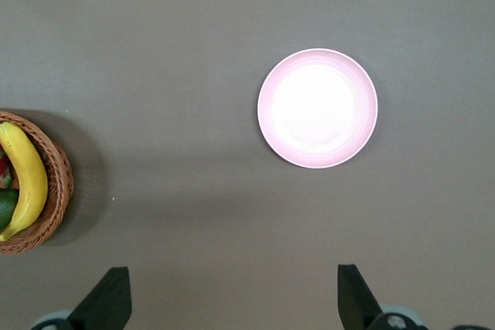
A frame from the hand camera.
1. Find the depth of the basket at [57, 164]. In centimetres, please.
56.8 cm
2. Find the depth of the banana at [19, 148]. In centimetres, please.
55.6 cm
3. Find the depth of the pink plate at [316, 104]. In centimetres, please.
59.5 cm
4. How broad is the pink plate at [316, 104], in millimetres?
196 mm
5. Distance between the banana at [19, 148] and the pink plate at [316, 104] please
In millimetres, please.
485 mm
